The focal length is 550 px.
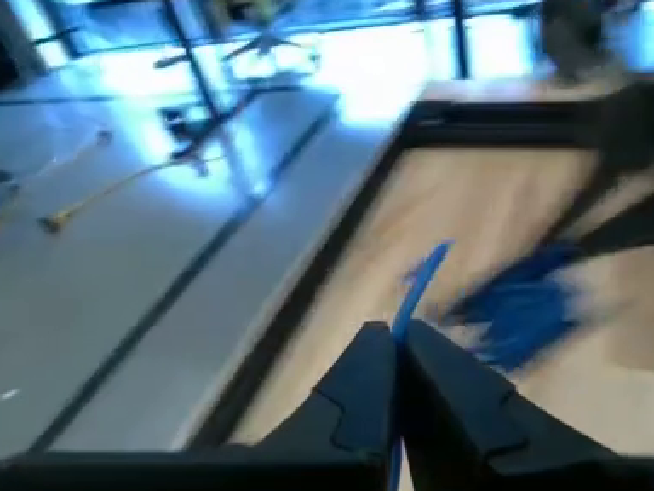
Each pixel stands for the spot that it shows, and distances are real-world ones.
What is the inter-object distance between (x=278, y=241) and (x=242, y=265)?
0.17 m

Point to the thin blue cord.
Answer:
(399, 323)

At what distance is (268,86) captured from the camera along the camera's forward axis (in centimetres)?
338.3

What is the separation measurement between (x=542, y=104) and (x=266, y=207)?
5.705 feet

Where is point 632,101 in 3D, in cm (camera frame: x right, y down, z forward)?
(12.0, -5.6, 21.4)

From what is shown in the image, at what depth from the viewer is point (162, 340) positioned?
1789 millimetres

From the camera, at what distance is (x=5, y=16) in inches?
153.84

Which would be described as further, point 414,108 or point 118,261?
point 118,261

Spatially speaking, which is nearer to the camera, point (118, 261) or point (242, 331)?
point (242, 331)

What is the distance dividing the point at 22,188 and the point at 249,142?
132.2cm

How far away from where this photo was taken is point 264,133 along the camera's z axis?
9.384ft

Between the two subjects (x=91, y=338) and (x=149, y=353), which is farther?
(x=91, y=338)

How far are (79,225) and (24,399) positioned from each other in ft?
3.41

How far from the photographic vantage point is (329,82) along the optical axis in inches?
126.87

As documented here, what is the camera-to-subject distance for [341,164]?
8.007ft

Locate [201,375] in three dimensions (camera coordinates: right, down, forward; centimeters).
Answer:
(-36.9, 38.5, 162.2)

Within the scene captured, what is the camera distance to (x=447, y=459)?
6.8cm

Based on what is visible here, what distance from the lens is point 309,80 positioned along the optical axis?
10.848 ft
